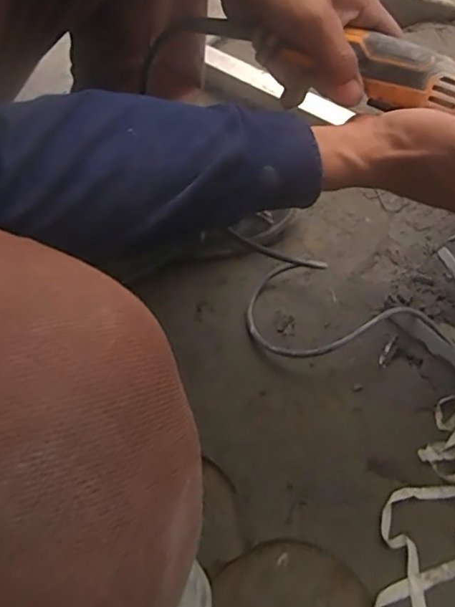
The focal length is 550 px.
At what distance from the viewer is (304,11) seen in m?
0.325

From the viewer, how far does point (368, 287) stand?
2.153 ft

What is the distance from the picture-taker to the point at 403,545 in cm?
51.8

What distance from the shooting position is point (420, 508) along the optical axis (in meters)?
0.536

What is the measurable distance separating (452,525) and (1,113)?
19.74 inches

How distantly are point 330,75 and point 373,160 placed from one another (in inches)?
2.64

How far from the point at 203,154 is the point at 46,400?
0.222 metres

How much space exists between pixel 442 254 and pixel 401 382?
0.598 feet

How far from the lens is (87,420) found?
0.413 ft

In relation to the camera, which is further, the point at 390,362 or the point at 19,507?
the point at 390,362

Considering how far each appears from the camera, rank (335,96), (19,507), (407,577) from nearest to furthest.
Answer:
(19,507) → (335,96) → (407,577)

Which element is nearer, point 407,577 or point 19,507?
point 19,507

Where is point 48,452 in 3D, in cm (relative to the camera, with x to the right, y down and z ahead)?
(-3.5, 2.8, 12.1)

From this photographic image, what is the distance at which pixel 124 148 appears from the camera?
302mm

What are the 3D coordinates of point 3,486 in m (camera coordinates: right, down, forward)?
(-0.042, 0.033, 0.118)

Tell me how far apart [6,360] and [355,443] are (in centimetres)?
49.1

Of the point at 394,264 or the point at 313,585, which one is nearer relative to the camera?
the point at 313,585

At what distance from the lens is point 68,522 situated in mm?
123

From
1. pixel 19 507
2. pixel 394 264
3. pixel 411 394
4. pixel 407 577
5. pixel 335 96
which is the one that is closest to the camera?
pixel 19 507

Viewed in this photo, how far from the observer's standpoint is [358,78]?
35.5 centimetres

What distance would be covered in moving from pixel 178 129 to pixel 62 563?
25.0 centimetres

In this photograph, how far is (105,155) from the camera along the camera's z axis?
297 millimetres

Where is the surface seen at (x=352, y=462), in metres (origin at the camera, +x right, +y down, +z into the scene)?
(0.123, 0.148, 0.559)
